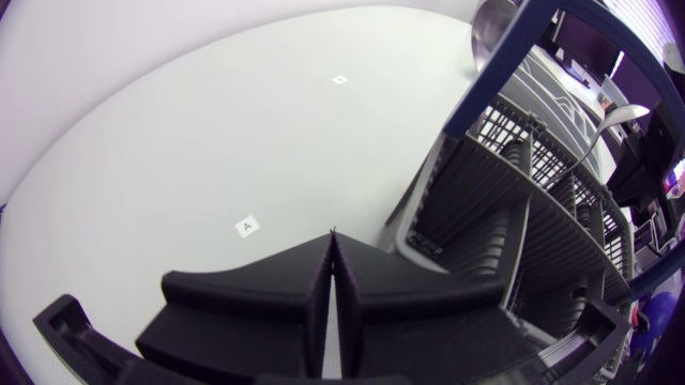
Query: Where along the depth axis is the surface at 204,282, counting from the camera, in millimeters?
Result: Close to 38mm.
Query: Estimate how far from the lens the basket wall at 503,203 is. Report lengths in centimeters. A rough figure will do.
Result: 11cm from the camera.
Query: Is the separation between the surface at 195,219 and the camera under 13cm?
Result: no
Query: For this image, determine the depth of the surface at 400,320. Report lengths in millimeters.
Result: It's about 38mm away.
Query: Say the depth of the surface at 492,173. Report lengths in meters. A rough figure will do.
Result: About 0.11m from the camera.
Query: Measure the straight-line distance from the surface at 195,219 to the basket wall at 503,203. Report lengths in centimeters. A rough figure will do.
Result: The distance is about 24cm.
